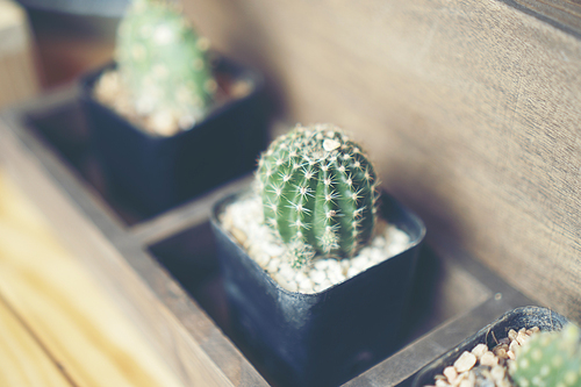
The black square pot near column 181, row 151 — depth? ~10.4 in
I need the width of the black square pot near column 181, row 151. ~2.3 in
